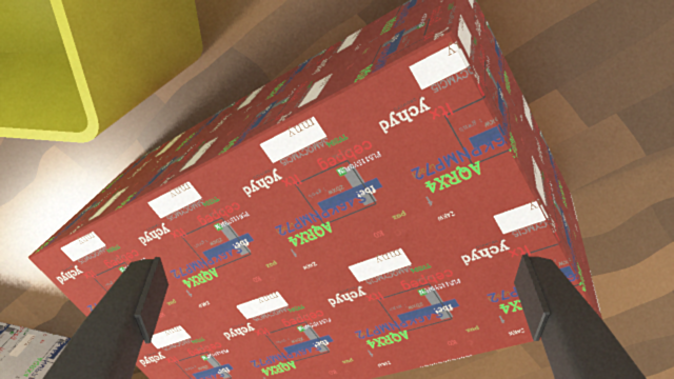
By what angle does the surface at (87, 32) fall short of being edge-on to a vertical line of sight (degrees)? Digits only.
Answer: 0
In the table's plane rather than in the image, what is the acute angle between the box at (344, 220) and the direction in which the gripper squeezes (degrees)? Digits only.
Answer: 33
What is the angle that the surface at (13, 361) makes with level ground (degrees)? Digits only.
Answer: 90
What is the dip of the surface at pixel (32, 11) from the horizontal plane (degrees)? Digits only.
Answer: 0
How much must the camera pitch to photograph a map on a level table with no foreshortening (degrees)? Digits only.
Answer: 35
